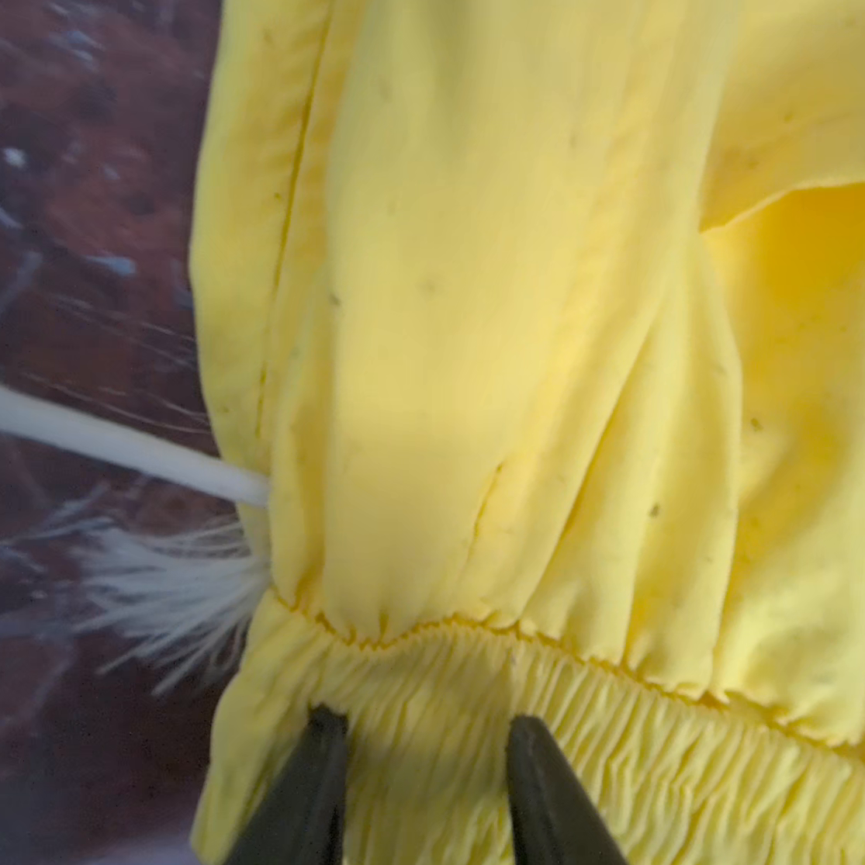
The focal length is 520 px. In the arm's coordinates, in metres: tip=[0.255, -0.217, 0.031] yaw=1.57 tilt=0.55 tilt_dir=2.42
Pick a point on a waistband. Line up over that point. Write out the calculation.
Waistband: at (690, 738)
Where the gripper would land: (423, 745)
Error right in the picture ≈ 0.053 m
Error up in the picture ≈ -0.005 m
Picture right, in the arm's axes = (cos(yaw), sin(yaw)) = (cos(1.57), sin(1.57)) = (0.001, 1.000)
Picture up, in the arm's axes = (-sin(yaw), cos(yaw)) = (-1.000, 0.001)
Move = error right · picture right + error up · picture up = 0.053 · (0.001, 1.000) + (-0.005) · (-1.000, 0.001) = (0.005, 0.053) m
New position = tip + move = (0.255, -0.217) + (0.005, 0.053) = (0.260, -0.164) m
Distance to move = √(0.005² + 0.053²) = 0.053 m
Lined up before moving (within 0.02 m)? 0.053 ≥ 0.02, so no
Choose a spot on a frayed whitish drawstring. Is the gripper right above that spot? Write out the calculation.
Frayed whitish drawstring: at (134, 459)
Where the gripper would land: (423, 745)
Error right in the picture ≈ -0.047 m
Error up in the picture ≈ 0.048 m
Picture right, in the arm's axes = (cos(yaw), sin(yaw)) = (cos(1.57), sin(1.57)) = (0.001, 1.000)
Picture up, in the arm's axes = (-sin(yaw), cos(yaw)) = (-1.000, 0.001)
Move = error right · picture right + error up · picture up = -0.047 · (0.001, 1.000) + 0.048 · (-1.000, 0.001) = (-0.048, -0.047) m
New position = tip + move = (0.255, -0.217) + (-0.048, -0.047) = (0.207, -0.264) m
Distance to move = √((-0.048)² + (-0.047)²) = 0.067 m
Lined up (within 0.02 m)? 0.067 ≥ 0.02, so no
